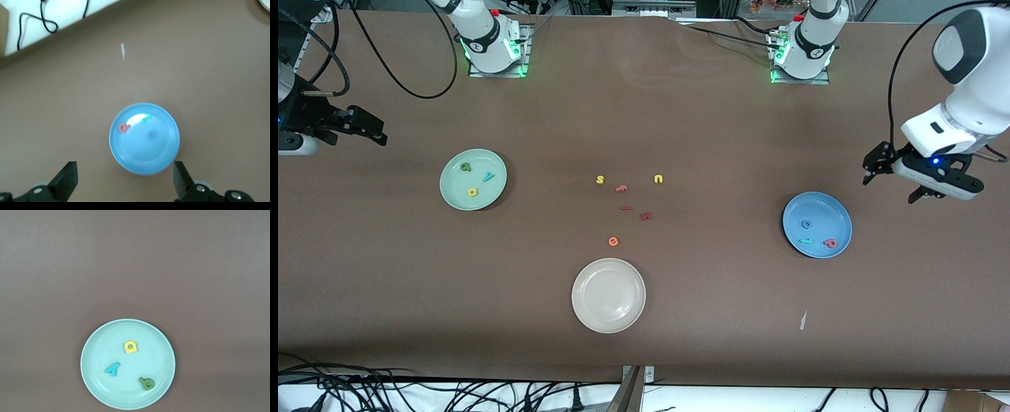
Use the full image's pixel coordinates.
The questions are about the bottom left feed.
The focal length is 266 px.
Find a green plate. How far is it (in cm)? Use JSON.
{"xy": [125, 393], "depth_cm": 58.5}
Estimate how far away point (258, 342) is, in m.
0.568
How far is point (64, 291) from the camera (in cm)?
55.4
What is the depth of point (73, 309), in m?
0.560
